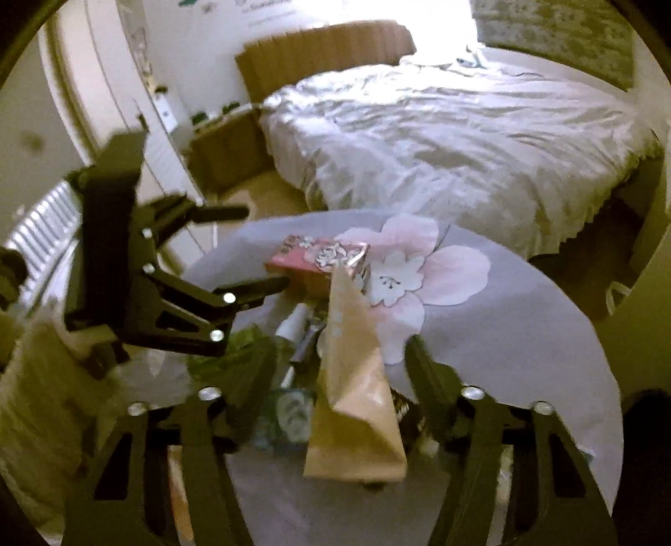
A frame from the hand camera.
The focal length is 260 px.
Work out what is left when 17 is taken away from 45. 28
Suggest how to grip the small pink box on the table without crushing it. Gently, by its opposite sides
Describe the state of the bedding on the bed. The bedding is rumpled and spread loosely over the bed.
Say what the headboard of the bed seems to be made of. The headboard seems to be made of wood.
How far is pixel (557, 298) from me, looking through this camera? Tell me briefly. Its depth is about 16.6 centimetres.
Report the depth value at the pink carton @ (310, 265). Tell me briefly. That's 21.9 centimetres.
